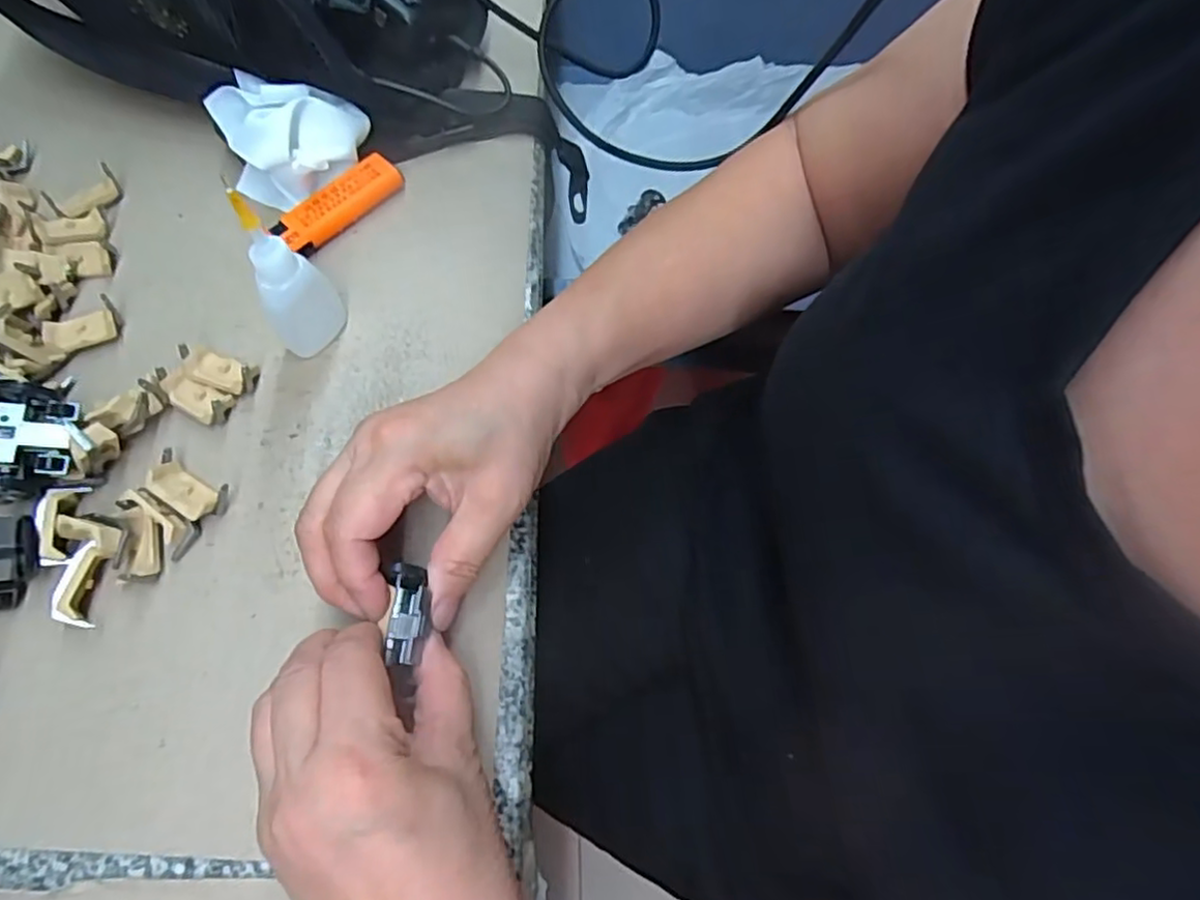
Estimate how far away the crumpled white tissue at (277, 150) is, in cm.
36.9
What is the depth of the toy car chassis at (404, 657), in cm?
26.2
